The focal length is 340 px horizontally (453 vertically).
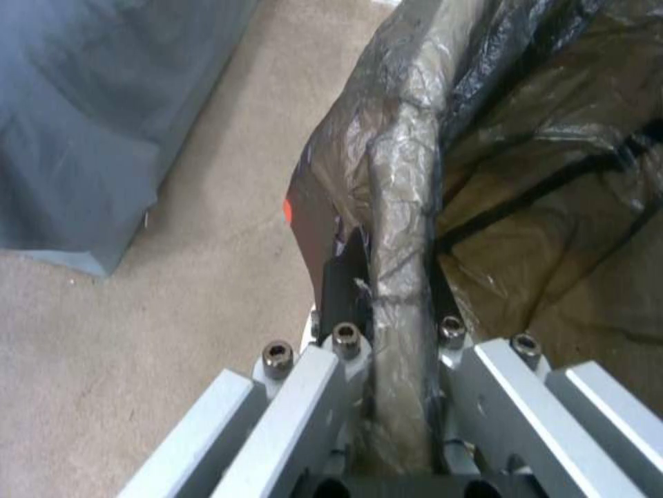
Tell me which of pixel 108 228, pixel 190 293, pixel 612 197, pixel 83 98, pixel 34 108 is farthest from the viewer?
pixel 190 293

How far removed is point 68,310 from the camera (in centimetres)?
53.5

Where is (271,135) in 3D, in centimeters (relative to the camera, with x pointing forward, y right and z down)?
(71.1, -12.5, -18.3)

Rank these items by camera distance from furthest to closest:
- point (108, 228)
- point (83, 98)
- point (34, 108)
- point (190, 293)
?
point (190, 293)
point (108, 228)
point (83, 98)
point (34, 108)

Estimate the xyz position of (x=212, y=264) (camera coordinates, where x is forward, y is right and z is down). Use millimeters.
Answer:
(579, -203, 16)

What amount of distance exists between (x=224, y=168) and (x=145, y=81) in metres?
0.21

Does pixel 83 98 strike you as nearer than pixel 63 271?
Yes

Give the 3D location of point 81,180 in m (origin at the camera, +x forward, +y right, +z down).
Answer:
(0.385, -0.287, -0.062)

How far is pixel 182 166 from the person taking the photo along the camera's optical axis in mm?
670

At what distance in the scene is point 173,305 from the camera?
54.5cm

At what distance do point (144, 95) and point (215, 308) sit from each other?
0.846 feet

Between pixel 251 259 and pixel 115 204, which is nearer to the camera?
pixel 115 204

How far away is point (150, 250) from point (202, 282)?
109 millimetres

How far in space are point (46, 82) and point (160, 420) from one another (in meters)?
0.34

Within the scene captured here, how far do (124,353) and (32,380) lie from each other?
4.96 inches

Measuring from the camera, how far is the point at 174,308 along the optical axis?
54.3 centimetres

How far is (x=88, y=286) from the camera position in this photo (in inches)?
21.80

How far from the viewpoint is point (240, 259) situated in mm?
585

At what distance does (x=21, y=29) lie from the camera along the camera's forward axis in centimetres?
34.3

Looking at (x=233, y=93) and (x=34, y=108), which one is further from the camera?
(x=233, y=93)

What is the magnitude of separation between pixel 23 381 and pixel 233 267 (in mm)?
319

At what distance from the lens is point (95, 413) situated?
0.47 m

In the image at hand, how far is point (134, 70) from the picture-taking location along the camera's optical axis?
0.45m
